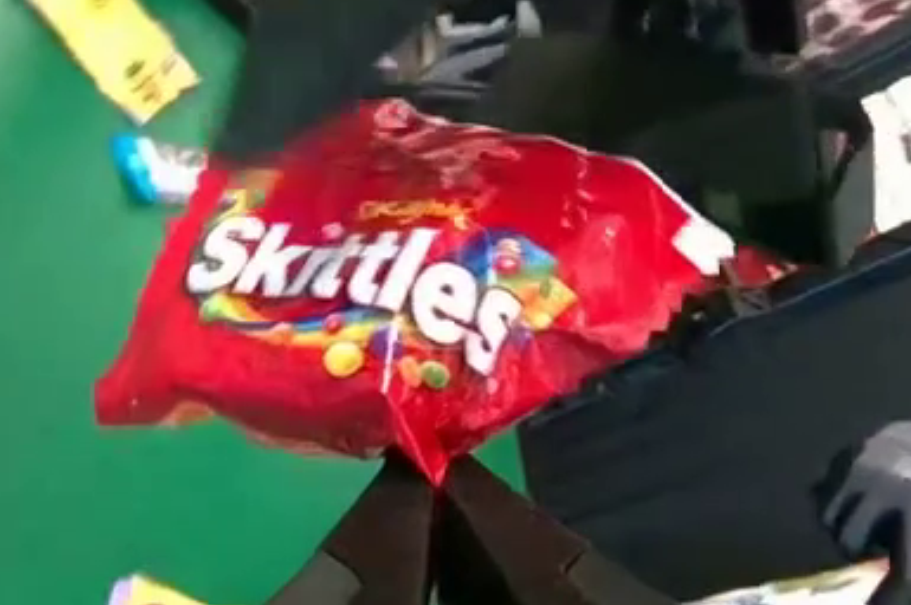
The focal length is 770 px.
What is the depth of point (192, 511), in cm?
29.2
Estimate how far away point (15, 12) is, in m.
0.32
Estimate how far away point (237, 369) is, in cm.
11.2
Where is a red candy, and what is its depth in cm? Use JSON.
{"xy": [483, 244], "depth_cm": 10.8}
